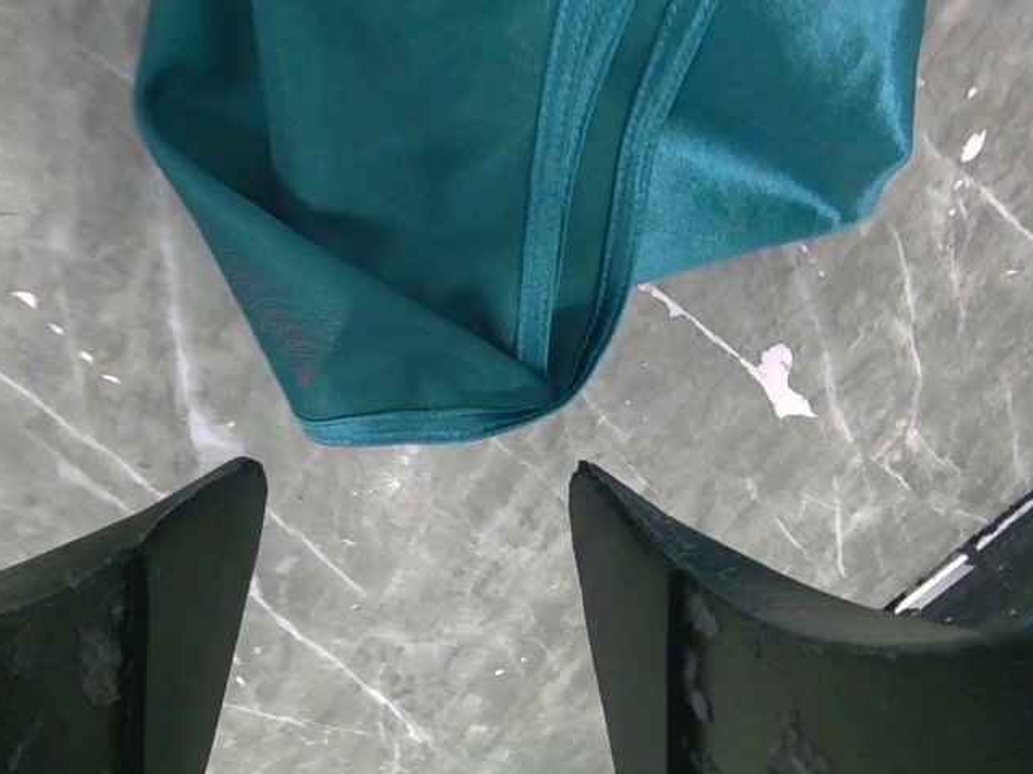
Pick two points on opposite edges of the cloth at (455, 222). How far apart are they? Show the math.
True size: about 17.5 cm
Edges: (196, 222), (851, 222)
Size in pixels = 851 - 196 = 655 px
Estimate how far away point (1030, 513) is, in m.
0.265
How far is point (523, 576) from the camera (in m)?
0.252
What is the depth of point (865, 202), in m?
0.189
